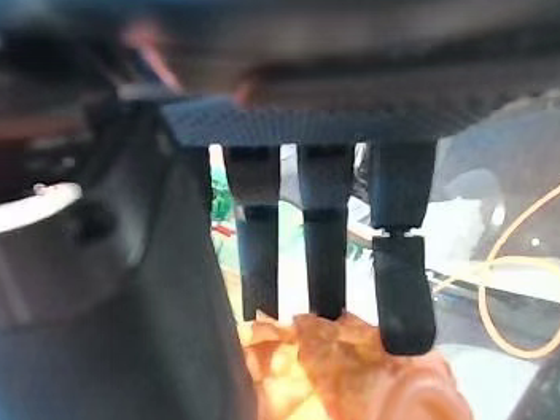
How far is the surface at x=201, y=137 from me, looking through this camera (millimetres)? 71 millimetres
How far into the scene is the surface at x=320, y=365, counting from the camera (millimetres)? 127 millimetres
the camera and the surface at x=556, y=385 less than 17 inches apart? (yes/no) Yes
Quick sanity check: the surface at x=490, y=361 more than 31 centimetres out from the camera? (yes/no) No
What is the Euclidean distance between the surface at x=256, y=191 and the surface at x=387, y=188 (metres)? 0.038 metres
